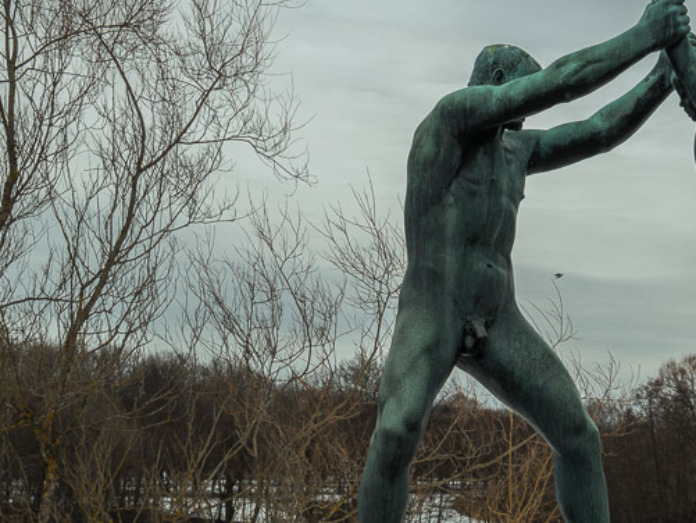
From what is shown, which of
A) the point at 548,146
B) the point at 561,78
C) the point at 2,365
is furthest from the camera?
the point at 2,365

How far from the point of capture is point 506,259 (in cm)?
374

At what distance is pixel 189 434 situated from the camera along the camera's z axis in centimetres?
1196

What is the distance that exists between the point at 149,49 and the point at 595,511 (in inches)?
416

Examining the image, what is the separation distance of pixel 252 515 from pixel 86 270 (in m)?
3.26

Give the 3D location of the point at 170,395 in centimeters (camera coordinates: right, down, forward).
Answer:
(-213, 162, 1368)

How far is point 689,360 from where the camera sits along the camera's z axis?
48.0 m

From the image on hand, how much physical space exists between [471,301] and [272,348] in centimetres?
907

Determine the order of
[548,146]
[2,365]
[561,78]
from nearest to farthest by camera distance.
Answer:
[561,78]
[548,146]
[2,365]

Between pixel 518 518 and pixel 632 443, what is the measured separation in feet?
115

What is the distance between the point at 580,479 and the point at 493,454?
40.8 ft

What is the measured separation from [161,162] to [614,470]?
3434 centimetres

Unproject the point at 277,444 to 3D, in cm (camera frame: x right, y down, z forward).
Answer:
(-77, 201, 1233)

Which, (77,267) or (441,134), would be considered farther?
(77,267)

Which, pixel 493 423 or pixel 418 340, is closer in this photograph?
pixel 418 340

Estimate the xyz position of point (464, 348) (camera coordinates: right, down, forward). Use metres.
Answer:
(0.38, 0.28, 3.62)

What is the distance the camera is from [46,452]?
11973 millimetres

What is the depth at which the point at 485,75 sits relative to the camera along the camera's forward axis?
3.92m

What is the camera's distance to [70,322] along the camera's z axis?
12.1 m

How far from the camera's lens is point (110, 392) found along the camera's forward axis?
13.0 metres

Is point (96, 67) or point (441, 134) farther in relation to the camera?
point (96, 67)

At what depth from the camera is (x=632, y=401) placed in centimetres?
1203

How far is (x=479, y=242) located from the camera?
363cm
